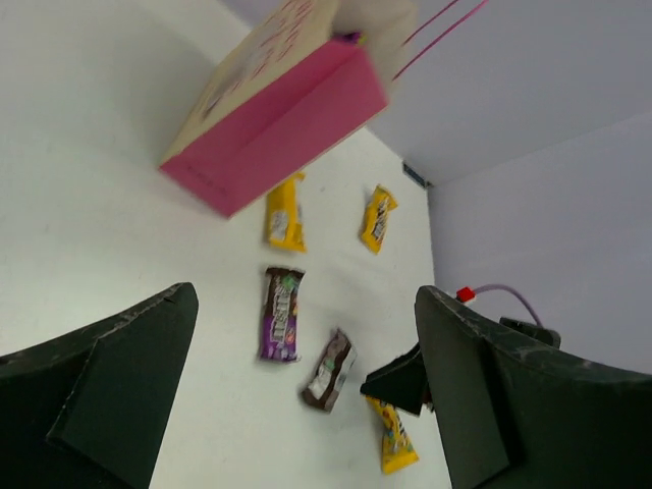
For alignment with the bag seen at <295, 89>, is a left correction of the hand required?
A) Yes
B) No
A
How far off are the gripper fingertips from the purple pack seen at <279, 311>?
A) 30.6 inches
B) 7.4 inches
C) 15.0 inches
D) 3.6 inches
C
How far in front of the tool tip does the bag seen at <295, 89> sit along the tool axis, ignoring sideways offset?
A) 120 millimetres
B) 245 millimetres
B
